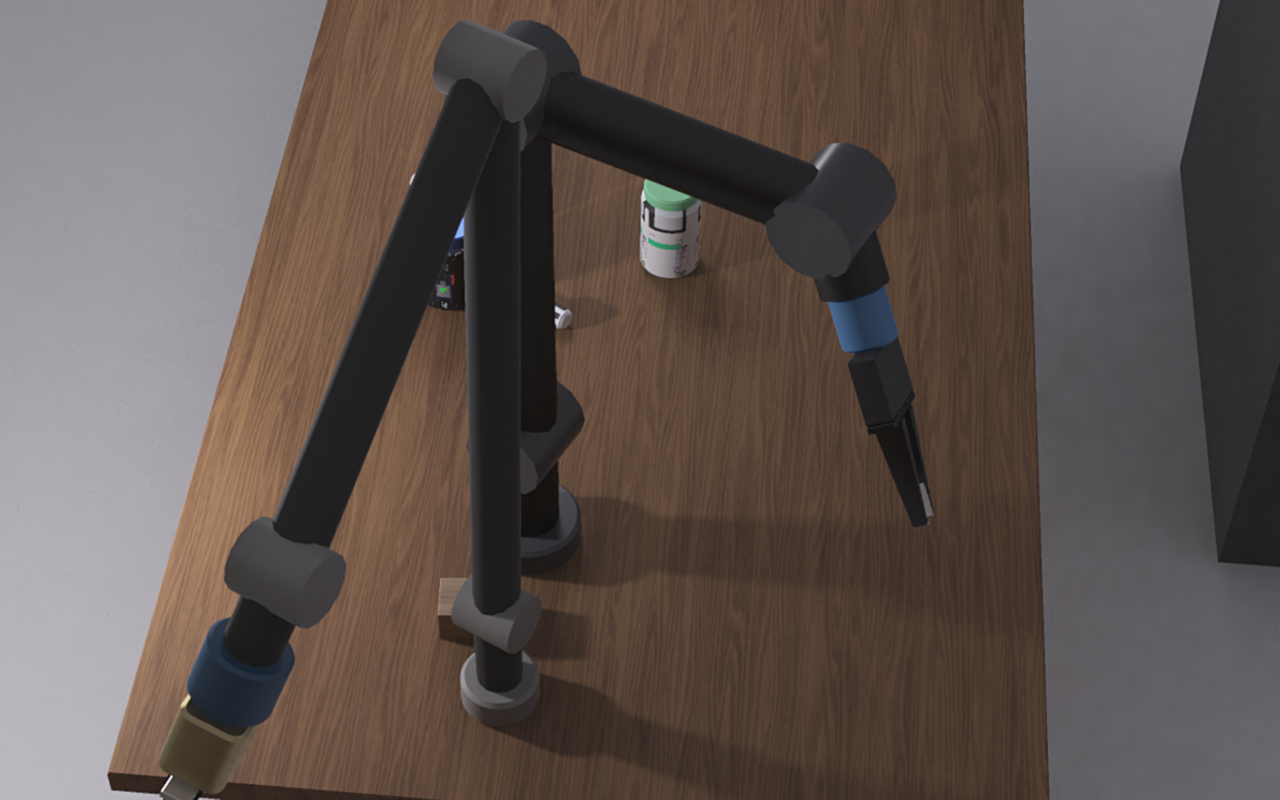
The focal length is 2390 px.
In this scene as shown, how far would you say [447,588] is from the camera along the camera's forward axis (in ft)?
7.565

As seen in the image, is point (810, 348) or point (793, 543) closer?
point (793, 543)

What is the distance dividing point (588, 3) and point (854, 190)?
3.571 feet

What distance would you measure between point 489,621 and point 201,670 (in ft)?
1.664

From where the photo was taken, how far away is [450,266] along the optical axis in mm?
2555

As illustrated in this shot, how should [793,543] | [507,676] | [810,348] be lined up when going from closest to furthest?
[507,676], [793,543], [810,348]

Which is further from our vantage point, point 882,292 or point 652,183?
point 652,183

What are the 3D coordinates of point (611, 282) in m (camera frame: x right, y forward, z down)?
(-0.032, 2.647, -0.130)

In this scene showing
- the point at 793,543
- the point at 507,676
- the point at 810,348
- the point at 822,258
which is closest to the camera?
the point at 822,258

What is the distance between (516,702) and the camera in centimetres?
222.2

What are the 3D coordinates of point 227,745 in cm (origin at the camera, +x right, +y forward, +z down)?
(-28.8, 167.0, 24.1)

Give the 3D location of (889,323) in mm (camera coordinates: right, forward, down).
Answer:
(209, 2008, -64)

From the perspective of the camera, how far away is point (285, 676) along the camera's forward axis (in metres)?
1.668

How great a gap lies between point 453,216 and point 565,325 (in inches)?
35.51

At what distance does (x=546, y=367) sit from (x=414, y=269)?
1.719ft

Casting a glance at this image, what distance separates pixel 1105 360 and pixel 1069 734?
69.1 cm

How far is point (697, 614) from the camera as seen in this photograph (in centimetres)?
233.6

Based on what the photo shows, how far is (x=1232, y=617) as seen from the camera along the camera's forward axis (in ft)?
10.717

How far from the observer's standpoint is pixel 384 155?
2.783 m

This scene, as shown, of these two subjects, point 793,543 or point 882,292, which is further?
point 793,543

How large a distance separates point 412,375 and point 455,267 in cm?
12.4

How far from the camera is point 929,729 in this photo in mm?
2248

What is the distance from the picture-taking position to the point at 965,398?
2536 mm
